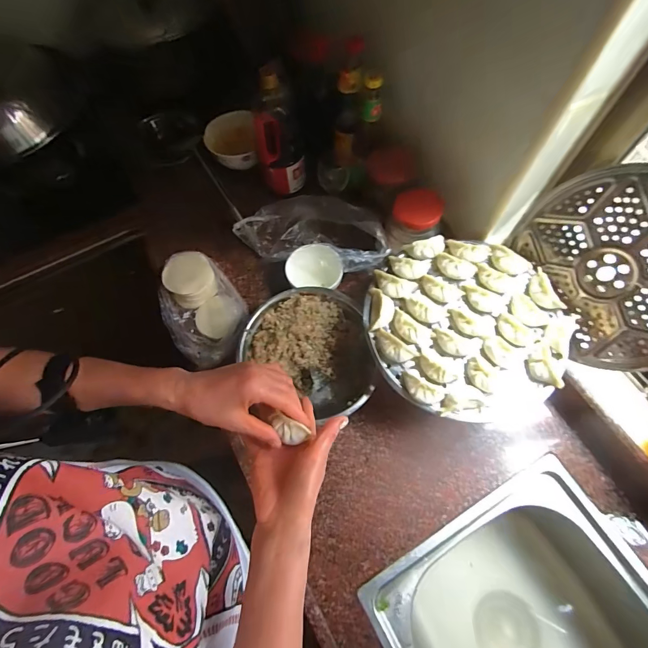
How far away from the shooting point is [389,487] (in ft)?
1.92

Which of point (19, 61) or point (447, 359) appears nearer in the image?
point (447, 359)

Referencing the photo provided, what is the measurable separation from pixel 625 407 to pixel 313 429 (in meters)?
0.52

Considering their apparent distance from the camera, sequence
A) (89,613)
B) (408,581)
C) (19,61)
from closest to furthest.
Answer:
(89,613)
(408,581)
(19,61)

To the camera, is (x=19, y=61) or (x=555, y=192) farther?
(x=19, y=61)

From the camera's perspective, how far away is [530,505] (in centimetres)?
57.4

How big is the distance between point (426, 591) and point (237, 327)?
63.6 cm

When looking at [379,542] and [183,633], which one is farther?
[379,542]

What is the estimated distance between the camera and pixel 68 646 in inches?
7.24

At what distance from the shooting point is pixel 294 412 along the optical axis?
0.42 m

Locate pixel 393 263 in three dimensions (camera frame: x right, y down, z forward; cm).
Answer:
(11.6, -10.1, 60.0)

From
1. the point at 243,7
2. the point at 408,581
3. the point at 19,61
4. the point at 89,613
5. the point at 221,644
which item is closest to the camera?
the point at 89,613

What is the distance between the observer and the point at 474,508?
571 mm

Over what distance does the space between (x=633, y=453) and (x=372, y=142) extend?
0.70m

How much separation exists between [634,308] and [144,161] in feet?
3.45

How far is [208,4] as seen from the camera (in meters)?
0.87

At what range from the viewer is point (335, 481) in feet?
1.94

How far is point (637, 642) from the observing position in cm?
58.1

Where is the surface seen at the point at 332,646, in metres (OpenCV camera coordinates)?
(0.012, 0.456, 0.507)

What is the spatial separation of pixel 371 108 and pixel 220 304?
1.505 feet

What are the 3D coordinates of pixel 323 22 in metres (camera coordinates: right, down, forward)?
(-0.001, -0.730, 0.868)

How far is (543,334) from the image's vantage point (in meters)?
0.55

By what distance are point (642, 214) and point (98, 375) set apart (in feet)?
2.37
